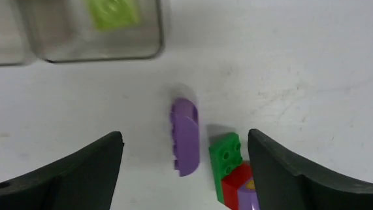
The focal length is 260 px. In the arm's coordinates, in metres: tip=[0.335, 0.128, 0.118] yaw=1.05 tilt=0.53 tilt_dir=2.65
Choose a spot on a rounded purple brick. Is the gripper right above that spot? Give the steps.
Rounded purple brick: pixel (185, 147)
Spot straight below the gripper: (189, 90)
Gap right in the image ≈ -0.003 m
Gap up in the image ≈ -0.042 m
Image right, in the arm's axes = (cos(yaw), sin(yaw)) = (cos(1.05), sin(1.05)) = (0.498, 0.867)
Image up, in the arm's axes = (-sin(yaw), cos(yaw)) = (-0.867, 0.498)
Move = gap right × image right + gap up × image up = -0.003 × (0.498, 0.867) + (-0.042) × (-0.867, 0.498) = (0.035, -0.024) m
Target = tip + move = (0.335, 0.128) + (0.035, -0.024) = (0.370, 0.104) m
Distance to move = √(0.035² + (-0.024)²) = 0.042 m
Lined up (within 0.02 m)? 0.042 ≥ 0.02, so no
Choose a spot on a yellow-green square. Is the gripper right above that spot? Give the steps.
Yellow-green square: pixel (111, 2)
Spot straight below the gripper: (189, 90)
Gap right in the image ≈ -0.054 m
Gap up in the image ≈ 0.075 m
Image right, in the arm's axes = (cos(yaw), sin(yaw)) = (cos(1.05), sin(1.05)) = (0.498, 0.867)
Image up, in the arm's axes = (-sin(yaw), cos(yaw)) = (-0.867, 0.498)
Move = gap right × image right + gap up × image up = -0.054 × (0.498, 0.867) + 0.075 × (-0.867, 0.498) = (-0.092, -0.009) m
Target = tip + move = (0.335, 0.128) + (-0.092, -0.009) = (0.243, 0.119) m
Distance to move = √((-0.092)² + (-0.009)²) = 0.092 m
Lined up (within 0.02 m)? 0.092 ≥ 0.02, so no
